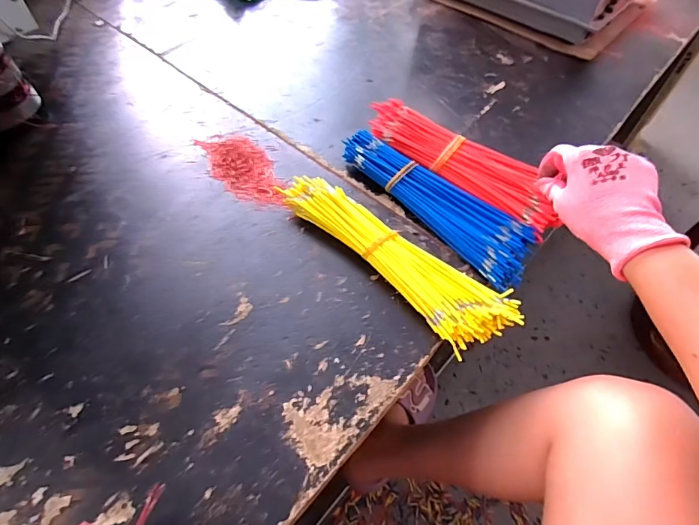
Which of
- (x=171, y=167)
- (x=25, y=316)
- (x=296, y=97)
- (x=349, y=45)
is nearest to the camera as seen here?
(x=25, y=316)

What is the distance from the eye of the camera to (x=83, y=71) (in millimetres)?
630

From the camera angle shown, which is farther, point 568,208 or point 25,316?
point 25,316

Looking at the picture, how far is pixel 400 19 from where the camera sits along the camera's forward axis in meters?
0.721

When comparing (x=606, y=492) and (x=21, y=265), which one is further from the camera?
(x=21, y=265)

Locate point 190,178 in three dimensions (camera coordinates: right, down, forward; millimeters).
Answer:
(-190, -101, 509)

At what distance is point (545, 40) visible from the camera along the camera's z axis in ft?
2.231

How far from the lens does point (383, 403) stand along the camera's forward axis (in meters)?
0.360

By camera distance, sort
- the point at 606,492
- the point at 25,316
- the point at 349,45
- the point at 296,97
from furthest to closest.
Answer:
the point at 349,45
the point at 296,97
the point at 25,316
the point at 606,492

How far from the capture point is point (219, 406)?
359 millimetres

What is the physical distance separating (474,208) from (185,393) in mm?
341

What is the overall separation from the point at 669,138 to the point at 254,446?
1708 millimetres

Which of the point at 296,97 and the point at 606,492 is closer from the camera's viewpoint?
the point at 606,492

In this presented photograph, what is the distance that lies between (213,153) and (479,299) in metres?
0.361

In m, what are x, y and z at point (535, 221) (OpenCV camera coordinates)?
(0.196, -0.043, 0.448)

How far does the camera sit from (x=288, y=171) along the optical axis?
51.5 cm

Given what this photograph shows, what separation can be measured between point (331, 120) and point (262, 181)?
0.138 metres

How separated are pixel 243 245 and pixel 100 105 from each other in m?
0.337

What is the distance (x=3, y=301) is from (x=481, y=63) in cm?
68.7

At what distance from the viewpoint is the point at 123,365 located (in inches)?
15.01

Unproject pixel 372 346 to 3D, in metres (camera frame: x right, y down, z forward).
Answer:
(0.021, 0.077, 0.390)

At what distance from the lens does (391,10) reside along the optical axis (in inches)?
29.01

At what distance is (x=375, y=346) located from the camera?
0.390 m
